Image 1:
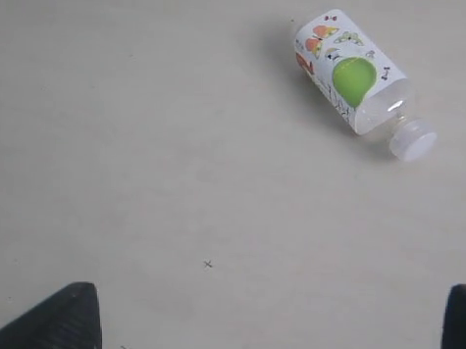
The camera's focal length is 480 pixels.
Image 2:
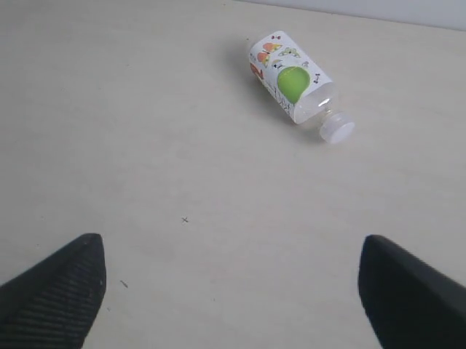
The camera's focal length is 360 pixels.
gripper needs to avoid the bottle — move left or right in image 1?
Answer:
left
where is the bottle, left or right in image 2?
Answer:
right
